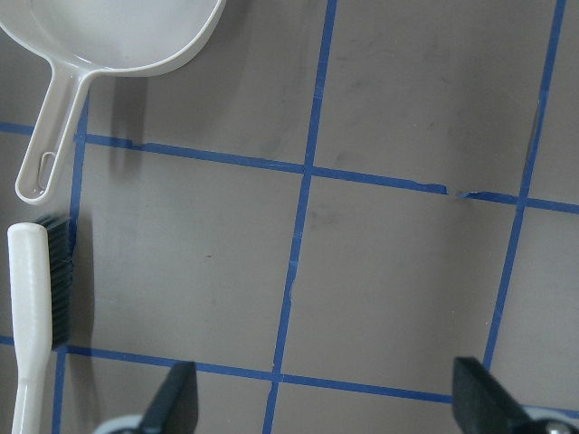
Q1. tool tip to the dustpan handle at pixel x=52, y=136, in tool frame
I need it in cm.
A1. 24.4 left, 11.4 up, 25.7 forward

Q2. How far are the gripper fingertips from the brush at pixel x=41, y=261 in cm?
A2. 35.6

